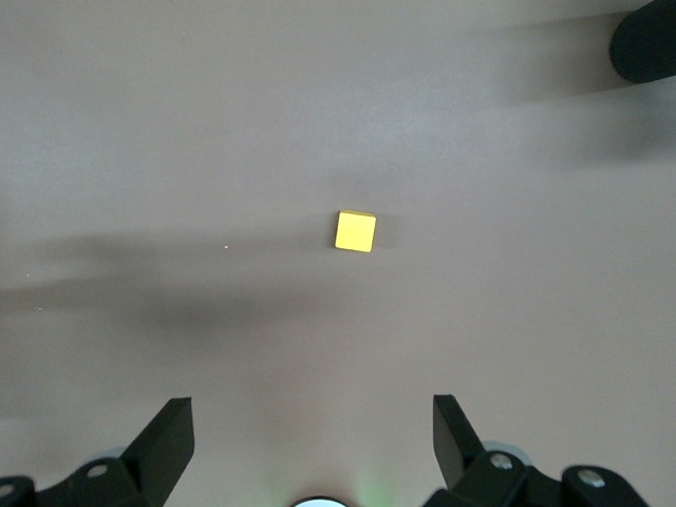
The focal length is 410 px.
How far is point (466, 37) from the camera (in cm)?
55.5
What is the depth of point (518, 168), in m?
0.59
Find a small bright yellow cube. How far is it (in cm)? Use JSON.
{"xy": [355, 224], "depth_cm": 55.8}
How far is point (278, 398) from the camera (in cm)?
66.7
